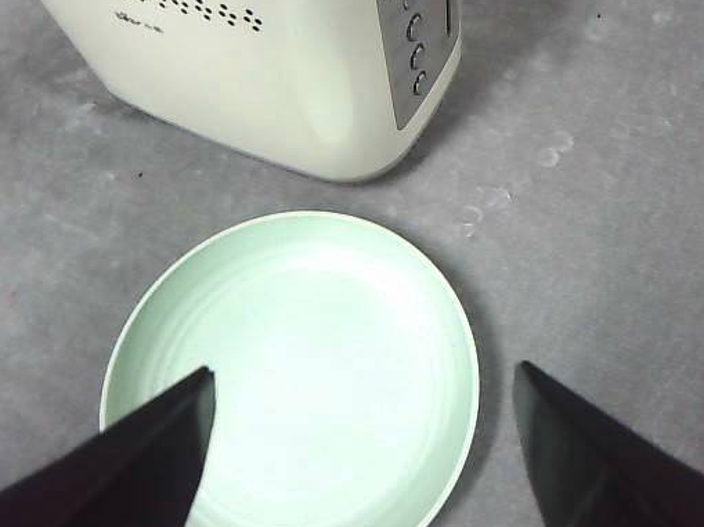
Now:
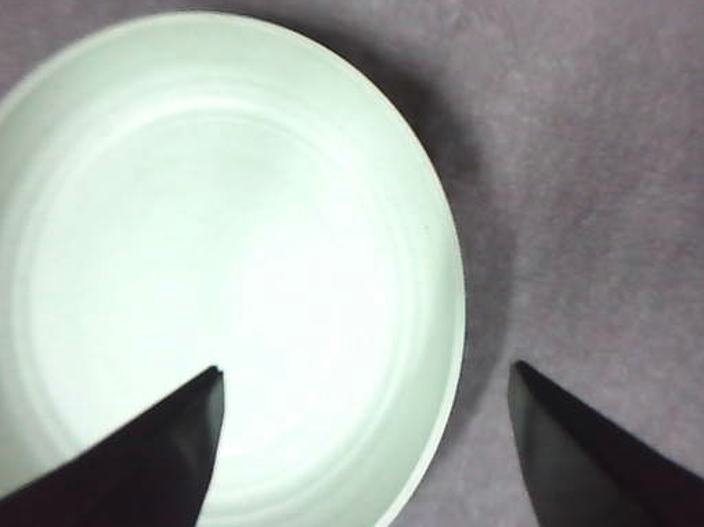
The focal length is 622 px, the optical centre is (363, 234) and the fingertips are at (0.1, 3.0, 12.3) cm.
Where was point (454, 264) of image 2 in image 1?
[472, 366]
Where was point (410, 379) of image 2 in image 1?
[438, 443]
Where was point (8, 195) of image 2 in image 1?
[173, 311]
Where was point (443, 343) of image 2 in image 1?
[464, 414]
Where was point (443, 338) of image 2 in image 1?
[463, 413]
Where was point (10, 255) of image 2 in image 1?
[164, 349]
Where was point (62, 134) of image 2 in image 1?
[218, 276]
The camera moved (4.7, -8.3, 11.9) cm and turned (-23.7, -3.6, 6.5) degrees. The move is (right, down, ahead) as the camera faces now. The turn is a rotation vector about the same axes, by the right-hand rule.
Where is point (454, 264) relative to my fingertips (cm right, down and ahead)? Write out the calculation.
Match in image 1: (472, 366)
Lens distortion: small
With the camera's turn undone = (472, 366) rotated by (23.7, 3.6, -6.5) degrees = (513, 90)
Shift in y = 90 - 264 = -174 px
Pixels from centre = 90 - 234 = -144 px
Depth = (focal length × move down - pixels from centre × move ahead) / shift = (622 × (-8.3) - (-144) × 11.9) / (-174) = (-5162.6 - (-1713.6)) / (-174) = -3449 / (-174) = 19.8 cm
Right of the camera = (x - centre x) × depth / focal length = (454 - 363) × 19.8 / 622 = 2.9 cm
Down from the camera = (y - centre y) × depth / focal length = (264 - 234) × 19.8 / 622 = 1.0 cm
From the fingertips = (right, down, depth) - fingertips = (2.9, 1.0, 19.8) - (0.1, 3.0, 12.3) = (2.8, -2.0, 7.5) cm
Between the fingers? no
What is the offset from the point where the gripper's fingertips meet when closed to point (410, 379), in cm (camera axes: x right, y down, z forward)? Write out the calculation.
Match in image 1: (438, 443)
Lens distortion: small
With the camera's turn undone = (438, 443) rotated by (23.7, 3.6, -6.5) degrees = (482, 168)
Shift in y = 168 - 379 = -211 px
Pixels from centre = 168 - 234 = -66 px
Depth = (focal length × move down - pixels from centre × move ahead) / shift = (622 × (-8.3) - (-66) × 11.9) / (-211) = (-5162.6 - (-785.4)) / (-211) = -4377.2 / (-211) = 20.7 cm
Right of the camera = (x - centre x) × depth / focal length = (410 - 363) × 20.7 / 622 = 1.6 cm
Down from the camera = (y - centre y) × depth / focal length = (379 - 234) × 20.7 / 622 = 4.8 cm
From the fingertips = (right, down, depth) - fingertips = (1.6, 4.8, 20.7) - (0.1, 3.0, 12.3) = (1.5, 1.8, 8.4) cm
Between the fingers? no
